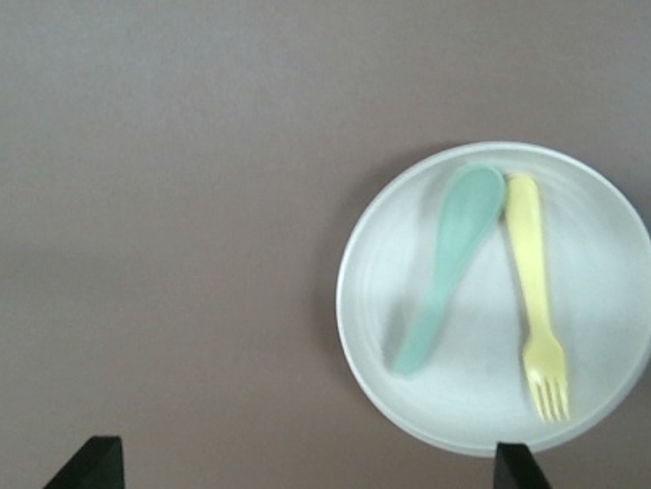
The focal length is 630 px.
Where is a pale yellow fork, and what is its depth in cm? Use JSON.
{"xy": [544, 353], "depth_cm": 41.1}
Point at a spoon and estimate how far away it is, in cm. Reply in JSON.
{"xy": [476, 190], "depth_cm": 38.5}
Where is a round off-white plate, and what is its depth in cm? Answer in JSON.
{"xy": [465, 403], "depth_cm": 42.3}
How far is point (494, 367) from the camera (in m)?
0.42
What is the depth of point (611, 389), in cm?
40.8
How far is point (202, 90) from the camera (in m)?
0.39
